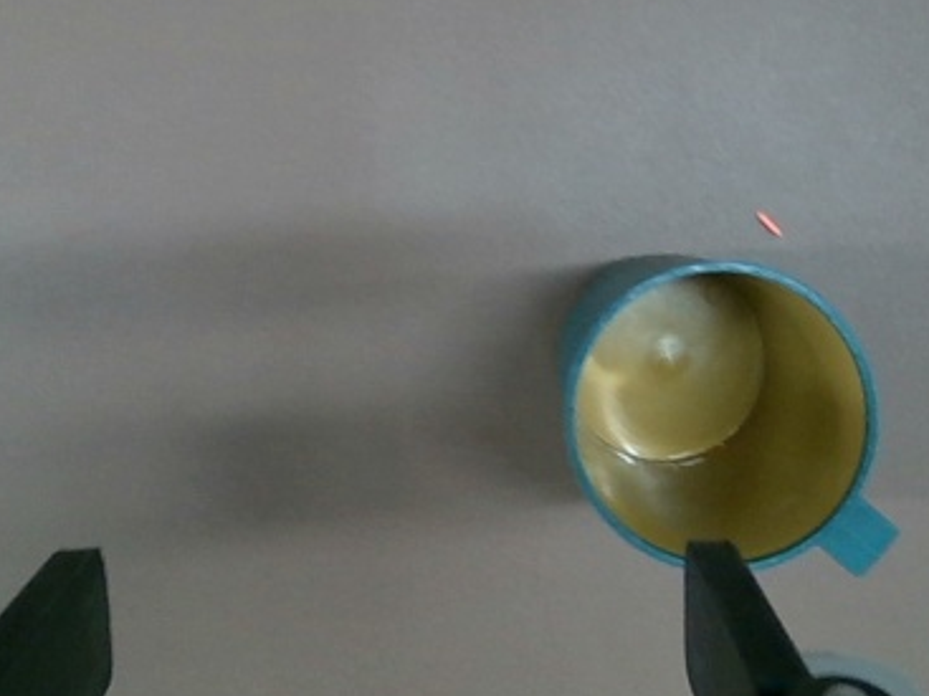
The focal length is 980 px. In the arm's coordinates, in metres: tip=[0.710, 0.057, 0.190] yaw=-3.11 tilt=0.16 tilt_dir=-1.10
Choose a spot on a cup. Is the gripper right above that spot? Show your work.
Cup: pixel (720, 411)
Going straight down, the gripper lands at: (464, 383)
Error right in the image ~ 0.093 m
Error up in the image ~ -0.011 m
Image right, in the arm's axes = (cos(yaw), sin(yaw)) = (cos(-3.11), sin(-3.11)) = (-1.000, -0.032)
Image up, in the arm's axes = (-sin(yaw), cos(yaw)) = (0.032, -1.000)
Move = error right * image right + error up * image up = 0.093 * (-1.000, -0.032) + (-0.011) * (0.032, -1.000) = (-0.093, 0.008) m
Goal = tip + move = (0.710, 0.057) + (-0.093, 0.008) = (0.617, 0.065) m
Length of the move = sqrt((-0.093)**2 + 0.008**2) = 0.093 m
Lined up (within 0.02 m)? 0.093 >= 0.02, so no
